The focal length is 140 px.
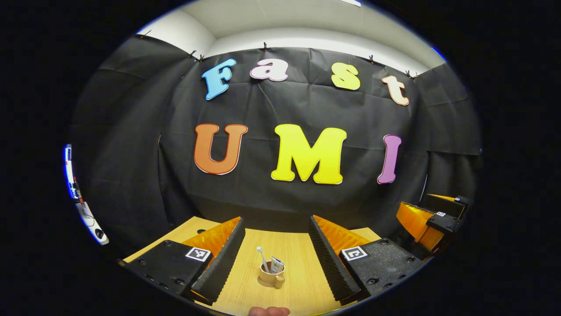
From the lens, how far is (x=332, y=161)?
0.633 meters

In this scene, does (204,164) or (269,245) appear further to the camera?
(204,164)

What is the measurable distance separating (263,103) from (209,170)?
0.455 metres

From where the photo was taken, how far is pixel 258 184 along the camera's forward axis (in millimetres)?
635

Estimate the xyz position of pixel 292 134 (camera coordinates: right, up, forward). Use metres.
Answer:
(0.060, 0.141, 0.629)

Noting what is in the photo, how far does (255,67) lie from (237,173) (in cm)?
68.3

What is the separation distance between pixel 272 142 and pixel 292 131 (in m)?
0.111

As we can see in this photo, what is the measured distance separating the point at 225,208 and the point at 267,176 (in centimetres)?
29.1

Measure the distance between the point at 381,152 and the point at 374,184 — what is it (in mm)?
195

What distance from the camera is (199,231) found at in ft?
1.700

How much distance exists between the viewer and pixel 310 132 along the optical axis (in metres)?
0.629

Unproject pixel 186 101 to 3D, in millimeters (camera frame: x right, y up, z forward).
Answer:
(-531, 390, 597)

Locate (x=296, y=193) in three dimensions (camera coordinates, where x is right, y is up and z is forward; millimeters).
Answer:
(80, -168, 637)

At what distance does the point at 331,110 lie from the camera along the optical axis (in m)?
0.627

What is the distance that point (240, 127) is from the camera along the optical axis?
2.073 ft

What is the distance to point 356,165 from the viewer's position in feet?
2.079

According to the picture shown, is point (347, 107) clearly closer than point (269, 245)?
No

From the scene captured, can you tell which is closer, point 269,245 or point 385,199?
point 269,245

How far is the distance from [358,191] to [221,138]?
75.6cm

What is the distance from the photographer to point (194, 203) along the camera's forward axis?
2.064 feet

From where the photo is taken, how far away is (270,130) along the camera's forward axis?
2.078ft
